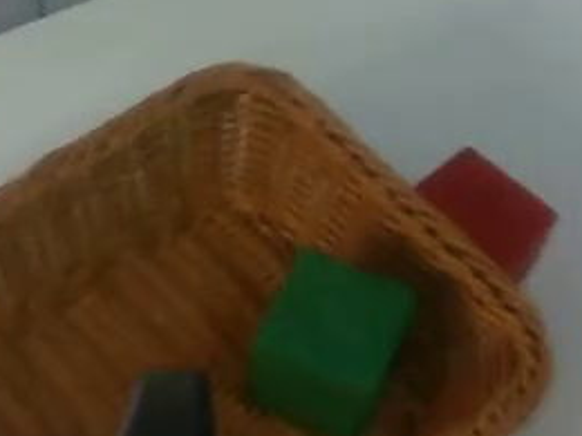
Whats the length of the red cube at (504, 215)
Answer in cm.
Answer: about 5.1 centimeters
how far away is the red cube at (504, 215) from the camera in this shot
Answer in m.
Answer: about 0.562 meters
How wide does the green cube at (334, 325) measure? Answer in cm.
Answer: about 4.8 centimeters
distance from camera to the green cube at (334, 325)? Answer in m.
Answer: about 0.511 meters
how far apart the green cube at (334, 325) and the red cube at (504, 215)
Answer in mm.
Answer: about 99 millimeters
